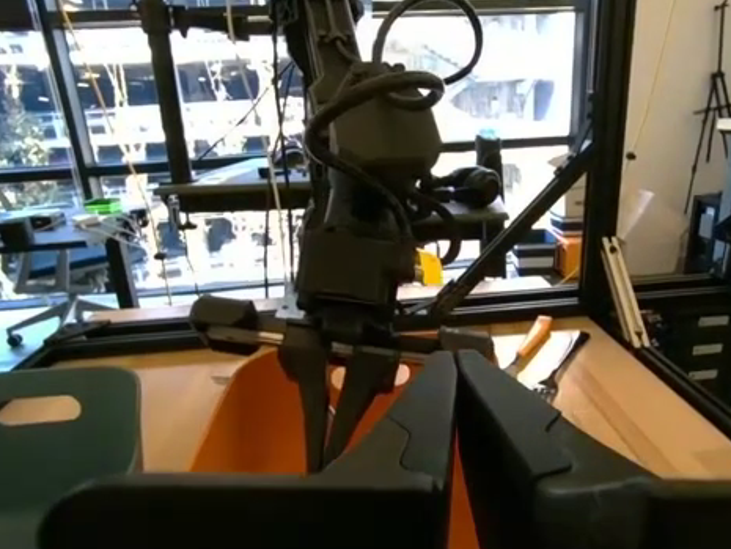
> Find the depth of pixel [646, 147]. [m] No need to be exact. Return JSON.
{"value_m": 3.1}
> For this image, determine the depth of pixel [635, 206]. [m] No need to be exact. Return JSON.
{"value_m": 3.2}
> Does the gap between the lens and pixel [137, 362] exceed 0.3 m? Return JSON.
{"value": true}
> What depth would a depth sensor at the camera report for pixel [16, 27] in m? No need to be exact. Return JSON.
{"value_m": 2.8}
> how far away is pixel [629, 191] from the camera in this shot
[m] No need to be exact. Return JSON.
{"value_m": 3.2}
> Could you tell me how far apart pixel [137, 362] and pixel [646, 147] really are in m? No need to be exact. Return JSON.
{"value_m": 3.4}
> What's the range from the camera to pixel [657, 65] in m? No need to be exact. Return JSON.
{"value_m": 3.0}
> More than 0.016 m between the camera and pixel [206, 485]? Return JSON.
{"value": true}
